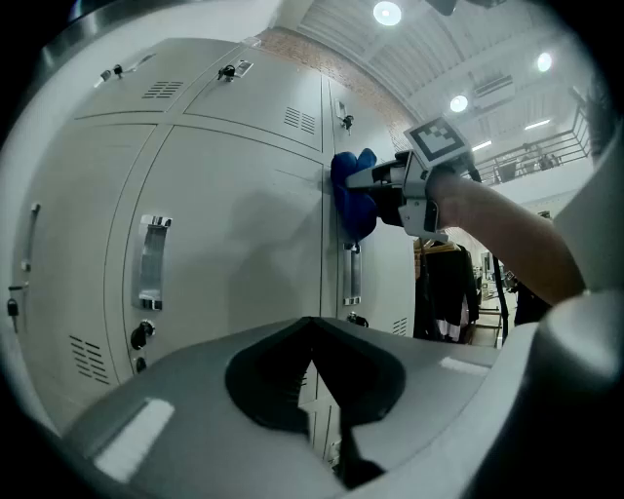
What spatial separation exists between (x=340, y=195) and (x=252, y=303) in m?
0.217

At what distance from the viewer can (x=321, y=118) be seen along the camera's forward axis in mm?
282

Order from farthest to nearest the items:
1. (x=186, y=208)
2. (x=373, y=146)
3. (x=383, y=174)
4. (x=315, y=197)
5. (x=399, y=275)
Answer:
(x=373, y=146)
(x=399, y=275)
(x=315, y=197)
(x=383, y=174)
(x=186, y=208)

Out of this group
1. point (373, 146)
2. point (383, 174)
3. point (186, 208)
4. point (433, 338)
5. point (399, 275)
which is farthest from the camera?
point (433, 338)

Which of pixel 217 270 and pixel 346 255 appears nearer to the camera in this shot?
pixel 217 270

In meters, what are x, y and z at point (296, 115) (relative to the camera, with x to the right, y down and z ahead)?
(-0.033, -0.278, 0.246)

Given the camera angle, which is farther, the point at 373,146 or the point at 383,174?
the point at 373,146

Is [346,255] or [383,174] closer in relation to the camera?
[383,174]

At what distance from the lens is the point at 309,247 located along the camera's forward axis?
218 mm

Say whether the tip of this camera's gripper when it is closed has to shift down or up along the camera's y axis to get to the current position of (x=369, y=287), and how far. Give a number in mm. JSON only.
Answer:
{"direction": "down", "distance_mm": 25}

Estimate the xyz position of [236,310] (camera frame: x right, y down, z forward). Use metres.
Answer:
(-0.091, 0.075, 0.157)

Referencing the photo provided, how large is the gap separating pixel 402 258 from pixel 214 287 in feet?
1.302

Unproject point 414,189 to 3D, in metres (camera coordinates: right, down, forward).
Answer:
(0.124, -0.071, 0.151)

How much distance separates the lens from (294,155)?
22.8 centimetres

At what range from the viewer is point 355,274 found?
0.840ft

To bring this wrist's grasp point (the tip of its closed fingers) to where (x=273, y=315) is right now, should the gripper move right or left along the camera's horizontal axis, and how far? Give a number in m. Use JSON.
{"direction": "left", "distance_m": 0.059}

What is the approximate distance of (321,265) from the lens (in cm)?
22.3

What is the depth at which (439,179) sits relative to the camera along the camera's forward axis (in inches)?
5.34

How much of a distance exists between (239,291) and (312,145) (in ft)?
0.921

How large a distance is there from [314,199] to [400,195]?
5.21 inches

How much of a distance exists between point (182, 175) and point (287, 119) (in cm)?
21.8

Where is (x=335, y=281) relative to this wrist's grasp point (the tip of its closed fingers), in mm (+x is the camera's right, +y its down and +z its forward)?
(30, 1, 123)

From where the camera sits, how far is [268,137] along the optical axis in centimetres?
20.8

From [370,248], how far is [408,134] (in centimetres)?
20.6

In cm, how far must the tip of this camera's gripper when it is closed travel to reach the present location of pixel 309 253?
11.6

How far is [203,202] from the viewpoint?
0.153 metres

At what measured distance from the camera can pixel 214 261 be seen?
0.153 meters
